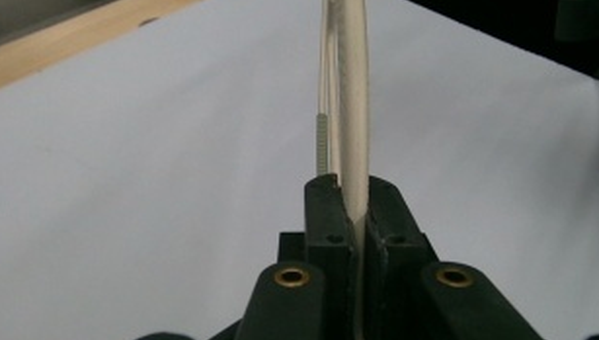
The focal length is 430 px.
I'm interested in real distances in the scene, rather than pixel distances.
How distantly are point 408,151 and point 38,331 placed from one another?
0.298m

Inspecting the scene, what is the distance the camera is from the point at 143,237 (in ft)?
0.954

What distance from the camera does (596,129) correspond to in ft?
1.328

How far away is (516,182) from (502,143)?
0.047m

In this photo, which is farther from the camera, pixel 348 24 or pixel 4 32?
pixel 4 32

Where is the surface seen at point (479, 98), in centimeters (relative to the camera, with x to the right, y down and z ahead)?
(17.9, -7.1, 42.4)

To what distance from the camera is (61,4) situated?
5.227 feet

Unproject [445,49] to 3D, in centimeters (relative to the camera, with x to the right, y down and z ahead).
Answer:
(16.5, -13.5, 47.9)

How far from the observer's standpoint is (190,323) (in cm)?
25.3

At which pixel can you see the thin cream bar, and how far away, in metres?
[356,147], 0.086 metres

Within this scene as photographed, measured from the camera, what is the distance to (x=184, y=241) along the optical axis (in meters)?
0.291

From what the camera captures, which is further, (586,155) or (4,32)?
(4,32)

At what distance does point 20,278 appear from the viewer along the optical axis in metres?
0.264

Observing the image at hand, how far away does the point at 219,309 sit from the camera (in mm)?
260

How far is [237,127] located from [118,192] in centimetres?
11.1

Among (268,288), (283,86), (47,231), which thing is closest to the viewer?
(268,288)

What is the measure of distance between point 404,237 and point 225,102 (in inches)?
13.00

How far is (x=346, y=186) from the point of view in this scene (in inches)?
3.50
